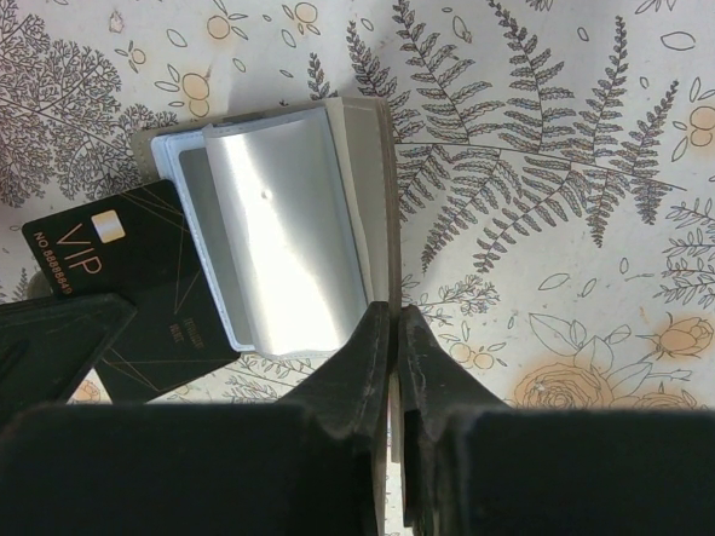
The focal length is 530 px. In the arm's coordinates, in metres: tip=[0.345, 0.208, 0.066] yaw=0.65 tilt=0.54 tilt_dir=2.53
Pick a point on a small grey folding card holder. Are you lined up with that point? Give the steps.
Small grey folding card holder: pixel (281, 173)
Going straight down, the gripper lands at: (425, 243)
Error right in the image ≈ -0.046 m
Error up in the image ≈ 0.032 m
Image right, in the arm's axes = (cos(yaw), sin(yaw)) = (cos(0.65), sin(0.65)) = (0.796, 0.605)
Image up, in the arm's axes = (-sin(yaw), cos(yaw)) = (-0.605, 0.796)
Move = error right × image right + error up × image up = -0.046 × (0.796, 0.605) + 0.032 × (-0.605, 0.796) = (-0.056, -0.002) m
Goal = tip + move = (0.345, 0.208) + (-0.056, -0.002) = (0.289, 0.206) m
Length of the move = √((-0.056)² + (-0.002)²) = 0.056 m
Lined up (within 0.02 m)? 0.056 ≥ 0.02, so no
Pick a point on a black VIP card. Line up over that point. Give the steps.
Black VIP card: pixel (113, 246)
Going straight down, the gripper lands at: (425, 243)
Error right in the image ≈ -0.117 m
Error up in the image ≈ 0.002 m
Image right, in the arm's axes = (cos(yaw), sin(yaw)) = (cos(0.65), sin(0.65)) = (0.796, 0.605)
Image up, in the arm's axes = (-sin(yaw), cos(yaw)) = (-0.605, 0.796)
Move = error right × image right + error up × image up = -0.117 × (0.796, 0.605) + 0.002 × (-0.605, 0.796) = (-0.094, -0.069) m
Goal = tip + move = (0.345, 0.208) + (-0.094, -0.069) = (0.251, 0.139) m
Length of the move = √((-0.094)² + (-0.069)²) = 0.117 m
Lined up before moving (within 0.02 m)? 0.117 ≥ 0.02, so no
